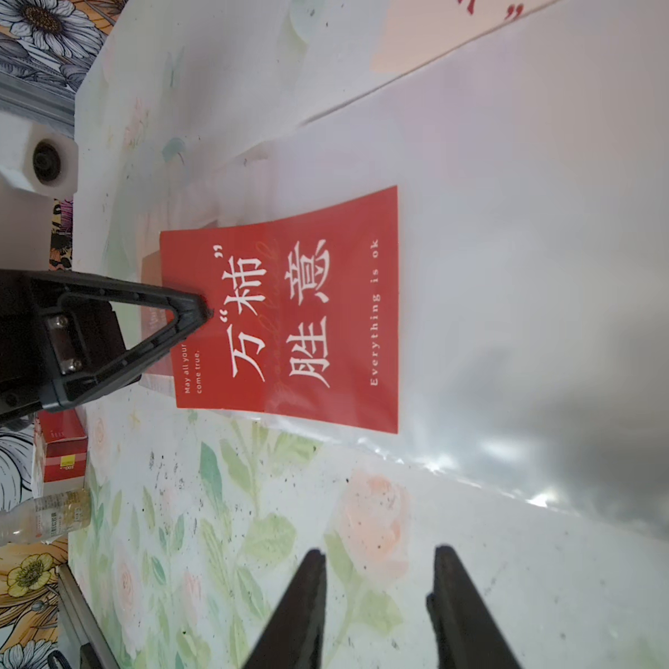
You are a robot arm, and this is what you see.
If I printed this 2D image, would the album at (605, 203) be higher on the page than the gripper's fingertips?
Yes.
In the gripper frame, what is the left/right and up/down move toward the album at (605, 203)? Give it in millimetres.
The gripper should go 68 mm right and 74 mm up.
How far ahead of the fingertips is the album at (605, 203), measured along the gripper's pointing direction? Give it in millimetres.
The album at (605, 203) is 57 mm ahead.
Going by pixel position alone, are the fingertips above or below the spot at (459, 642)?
The fingertips appear above the spot at (459, 642) in the photo.
